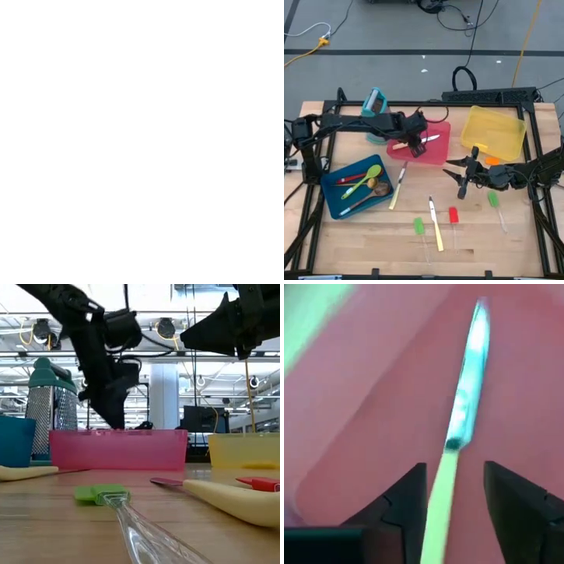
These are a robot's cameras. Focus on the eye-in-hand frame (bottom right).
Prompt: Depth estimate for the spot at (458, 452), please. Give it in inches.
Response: 6.4 in

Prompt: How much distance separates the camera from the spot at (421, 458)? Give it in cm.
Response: 16.8 cm

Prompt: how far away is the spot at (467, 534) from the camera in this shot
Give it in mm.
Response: 156 mm

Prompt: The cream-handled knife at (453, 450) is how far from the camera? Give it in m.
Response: 0.163 m

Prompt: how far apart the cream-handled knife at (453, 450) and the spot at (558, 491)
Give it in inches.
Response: 2.7 in

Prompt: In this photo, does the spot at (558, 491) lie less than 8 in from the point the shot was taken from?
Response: yes

